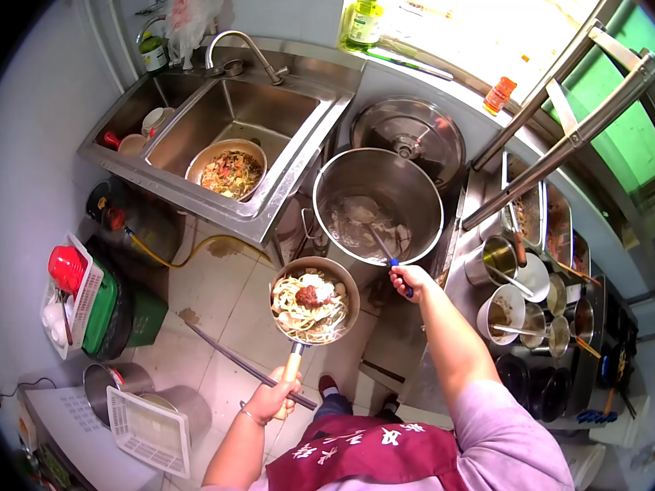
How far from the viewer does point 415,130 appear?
108.4 cm

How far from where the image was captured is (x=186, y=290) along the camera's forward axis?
1344 mm

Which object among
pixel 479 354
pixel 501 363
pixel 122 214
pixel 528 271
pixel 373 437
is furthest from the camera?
pixel 122 214

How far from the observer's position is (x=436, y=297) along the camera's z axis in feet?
1.508

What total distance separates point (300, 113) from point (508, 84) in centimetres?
69.9

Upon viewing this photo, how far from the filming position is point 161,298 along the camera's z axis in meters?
1.281

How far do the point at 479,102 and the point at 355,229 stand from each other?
685 mm

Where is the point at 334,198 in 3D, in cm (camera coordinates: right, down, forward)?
(2.6, -18.7, 99.9)

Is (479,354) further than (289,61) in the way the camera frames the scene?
No

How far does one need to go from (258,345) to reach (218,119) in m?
1.135

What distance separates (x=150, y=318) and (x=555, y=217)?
2.032 meters

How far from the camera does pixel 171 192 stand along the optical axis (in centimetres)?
52.2

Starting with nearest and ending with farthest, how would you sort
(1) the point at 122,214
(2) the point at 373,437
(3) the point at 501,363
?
(2) the point at 373,437 < (3) the point at 501,363 < (1) the point at 122,214

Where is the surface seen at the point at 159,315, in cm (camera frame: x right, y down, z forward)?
(-103.8, 40.8, 124.8)

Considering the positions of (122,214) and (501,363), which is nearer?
(501,363)

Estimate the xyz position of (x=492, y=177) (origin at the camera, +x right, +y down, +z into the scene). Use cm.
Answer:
(57.4, -25.0, 73.0)

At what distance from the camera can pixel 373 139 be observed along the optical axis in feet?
2.701

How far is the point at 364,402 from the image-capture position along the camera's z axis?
4.157 ft

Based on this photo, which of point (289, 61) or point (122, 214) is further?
point (122, 214)

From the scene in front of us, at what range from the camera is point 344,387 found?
118.8 centimetres

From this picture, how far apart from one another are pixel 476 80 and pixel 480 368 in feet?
2.899

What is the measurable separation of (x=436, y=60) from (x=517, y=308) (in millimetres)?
839

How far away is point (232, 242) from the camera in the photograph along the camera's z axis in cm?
144.7
